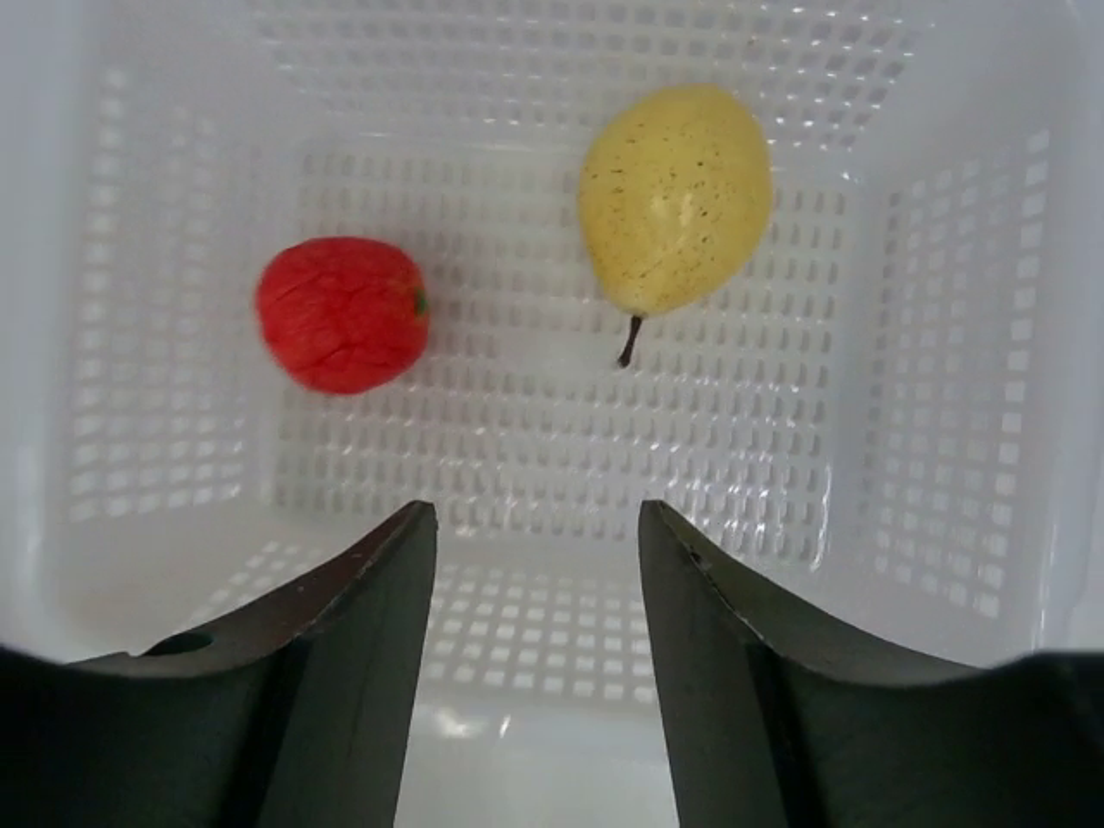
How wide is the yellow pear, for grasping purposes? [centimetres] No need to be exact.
about 8 cm
